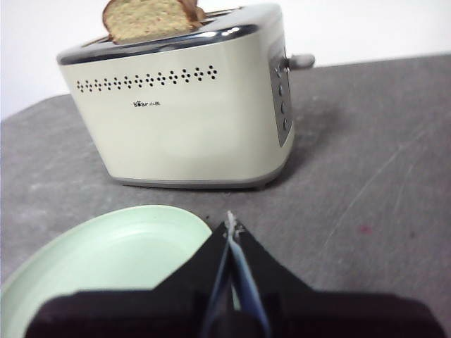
The bread is how far from the camera?
A: 74 millimeters B: 331 millimeters C: 201 millimeters D: 122 millimeters
B: 331 millimeters
How wide must the gripper open to fit around the toaster?
A: 170 millimeters B: 109 millimeters
A: 170 millimeters
Along the viewing direction, how far away is the toaster?
A: 324 millimeters B: 680 millimeters C: 154 millimeters
A: 324 millimeters
Measure the toaster for me, longest side.
A: 244 millimeters B: 842 millimeters C: 557 millimeters D: 368 millimeters
A: 244 millimeters
